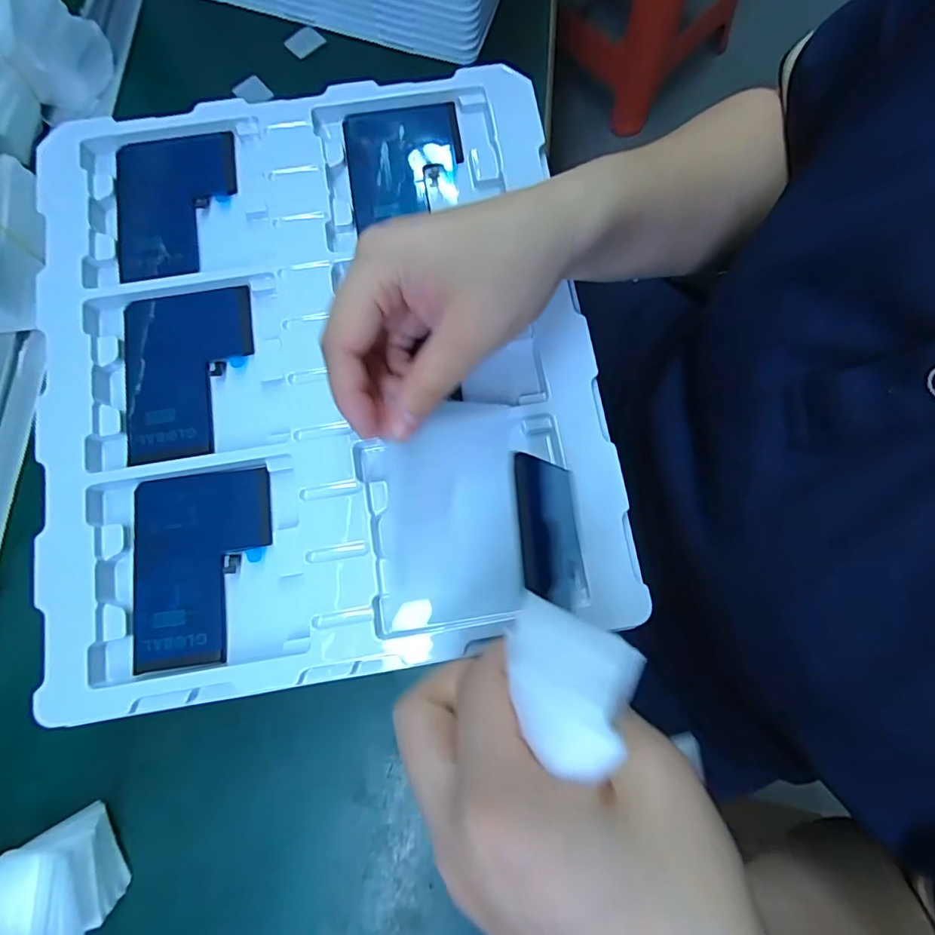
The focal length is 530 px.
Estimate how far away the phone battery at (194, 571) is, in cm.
25.5
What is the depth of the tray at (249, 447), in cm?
28.2
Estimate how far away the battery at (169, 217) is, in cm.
29.7
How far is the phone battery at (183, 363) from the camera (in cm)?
27.6
